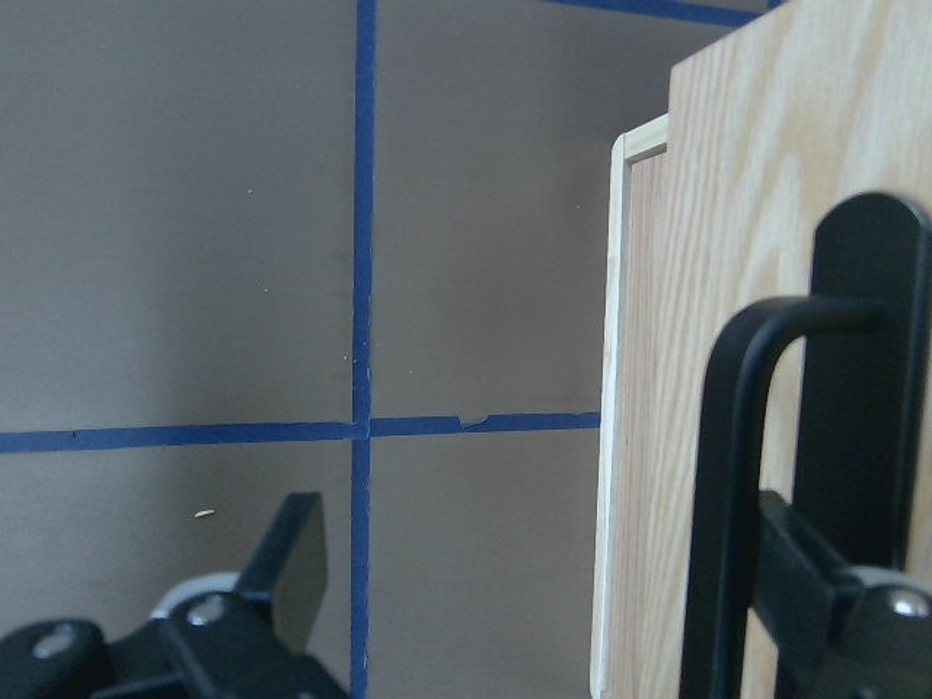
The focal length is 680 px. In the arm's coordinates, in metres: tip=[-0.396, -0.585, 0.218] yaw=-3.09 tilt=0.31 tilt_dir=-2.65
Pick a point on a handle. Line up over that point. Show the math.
Handle: pixel (721, 510)
Spot straight below the gripper: (396, 390)
Gap right in the picture: about 0.030 m
Gap up in the picture: about 0.007 m (measured parallel to the ground, though from here the point appears below the landing spot)
Picture right, in the arm's axes = (cos(yaw), sin(yaw)) = (cos(-3.09), sin(-3.09)) = (-0.999, -0.052)
Picture up, in the arm's axes = (-sin(yaw), cos(yaw)) = (0.052, -0.999)
Move = gap right * picture right + gap up * picture up = 0.030 * (-0.999, -0.052) + 0.007 * (0.052, -0.999) = (-0.030, -0.009) m
Goal = tip + move = (-0.396, -0.585) + (-0.030, -0.009) = (-0.426, -0.594) m
Length of the move = sqrt((-0.030)^2 + (-0.009)^2) = 0.031 m
Already lined up (within 0.02 m)? 0.031 >= 0.02, so no
